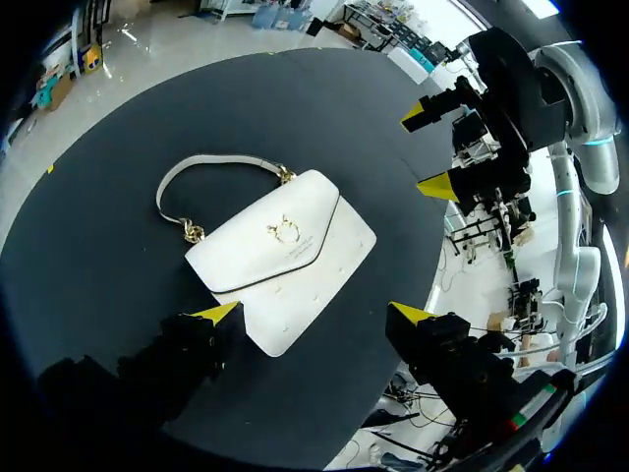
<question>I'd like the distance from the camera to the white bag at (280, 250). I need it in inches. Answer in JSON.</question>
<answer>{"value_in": 8.4}</answer>
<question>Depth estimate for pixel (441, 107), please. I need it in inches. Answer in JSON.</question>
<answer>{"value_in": 7.2}</answer>
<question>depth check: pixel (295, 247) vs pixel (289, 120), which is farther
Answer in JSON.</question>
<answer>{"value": "pixel (289, 120)"}</answer>
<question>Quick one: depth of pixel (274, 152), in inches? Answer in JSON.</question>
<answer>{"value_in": 12.2}</answer>
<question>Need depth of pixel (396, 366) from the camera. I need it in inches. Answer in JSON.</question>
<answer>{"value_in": 12.1}</answer>
